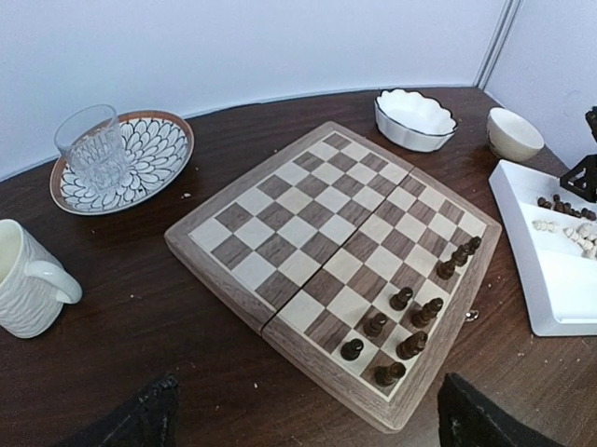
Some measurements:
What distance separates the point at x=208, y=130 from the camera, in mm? Around 446 mm.
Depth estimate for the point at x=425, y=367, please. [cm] Around 24.3 cm.
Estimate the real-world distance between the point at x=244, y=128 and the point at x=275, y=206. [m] Around 0.188 m.
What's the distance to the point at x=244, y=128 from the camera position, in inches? Around 17.9 in.
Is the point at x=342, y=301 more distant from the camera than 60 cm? No.
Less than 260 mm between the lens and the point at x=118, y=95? No.
